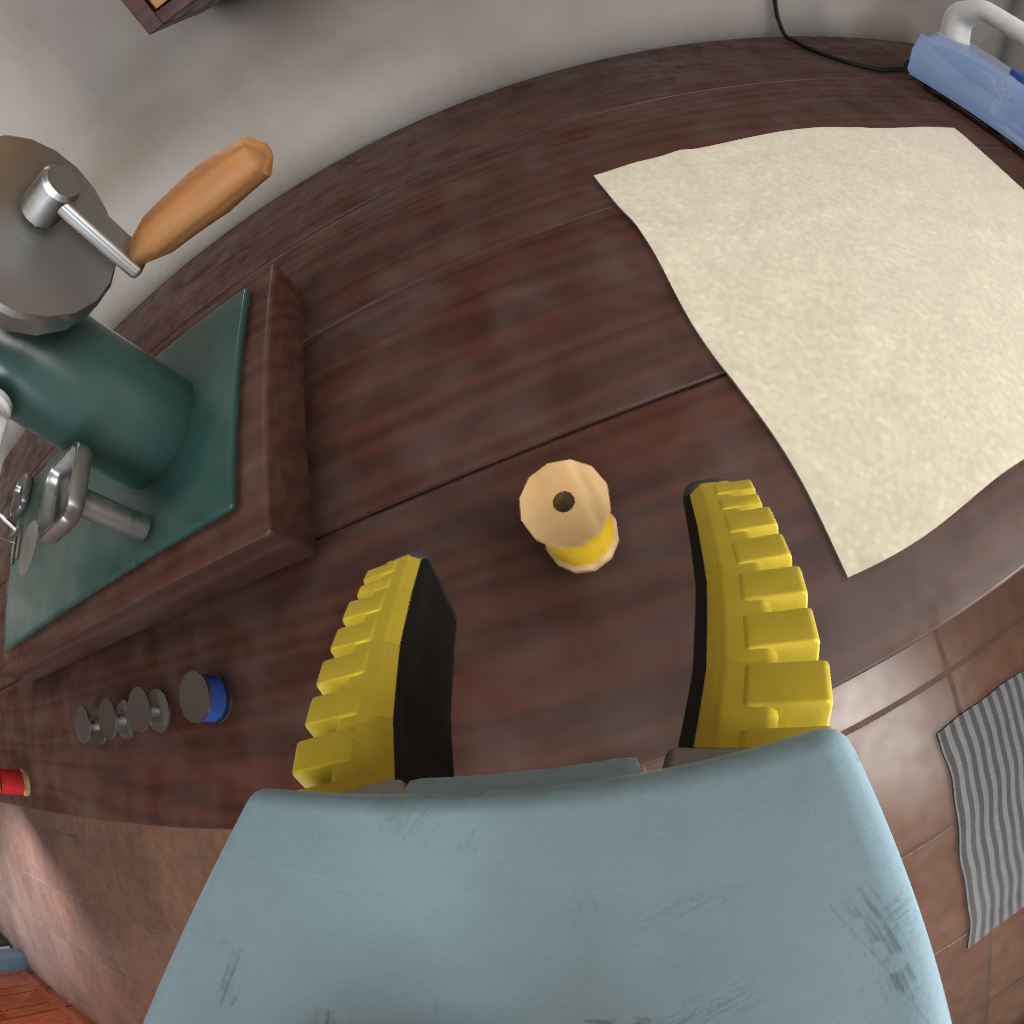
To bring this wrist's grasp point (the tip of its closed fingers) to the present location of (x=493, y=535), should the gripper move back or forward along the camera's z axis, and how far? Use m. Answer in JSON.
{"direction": "forward", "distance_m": 0.079}

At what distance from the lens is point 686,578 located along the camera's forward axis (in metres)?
0.187

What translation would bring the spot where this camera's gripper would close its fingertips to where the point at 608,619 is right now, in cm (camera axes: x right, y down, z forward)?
(2.5, 2.8, 5.2)

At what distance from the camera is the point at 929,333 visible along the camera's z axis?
18.3 centimetres

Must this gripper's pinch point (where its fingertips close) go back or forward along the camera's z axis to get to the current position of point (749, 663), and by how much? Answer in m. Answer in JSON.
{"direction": "back", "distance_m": 0.074}

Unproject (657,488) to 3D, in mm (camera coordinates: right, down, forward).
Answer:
(63, -10, 203)

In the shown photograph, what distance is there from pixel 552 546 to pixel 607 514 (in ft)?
0.071

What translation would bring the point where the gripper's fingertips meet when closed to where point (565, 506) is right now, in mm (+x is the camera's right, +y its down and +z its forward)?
(6, -18, 41)

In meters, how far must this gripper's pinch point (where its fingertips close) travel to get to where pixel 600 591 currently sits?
0.063

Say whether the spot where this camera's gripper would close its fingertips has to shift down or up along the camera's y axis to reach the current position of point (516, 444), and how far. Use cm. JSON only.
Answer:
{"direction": "up", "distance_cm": 4.8}

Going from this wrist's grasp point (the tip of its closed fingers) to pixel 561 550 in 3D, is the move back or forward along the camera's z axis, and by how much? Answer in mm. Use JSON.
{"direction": "forward", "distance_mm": 34}

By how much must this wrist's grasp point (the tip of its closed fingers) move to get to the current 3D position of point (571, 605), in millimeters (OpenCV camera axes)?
(10, 23, 59)

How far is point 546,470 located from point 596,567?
50 mm

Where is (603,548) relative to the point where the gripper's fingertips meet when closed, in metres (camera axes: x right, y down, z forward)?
(0.021, -0.002, 0.047)

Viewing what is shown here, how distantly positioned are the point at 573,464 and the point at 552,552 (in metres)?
0.037

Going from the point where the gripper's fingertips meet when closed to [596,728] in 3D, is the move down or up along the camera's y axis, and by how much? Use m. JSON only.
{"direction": "down", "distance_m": 0.070}

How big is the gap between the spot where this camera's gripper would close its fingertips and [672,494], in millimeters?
85

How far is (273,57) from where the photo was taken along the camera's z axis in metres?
0.287

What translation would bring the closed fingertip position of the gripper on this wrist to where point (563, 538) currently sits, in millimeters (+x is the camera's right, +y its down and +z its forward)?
(3, -7, 23)

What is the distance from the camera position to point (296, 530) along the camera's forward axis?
0.751 feet
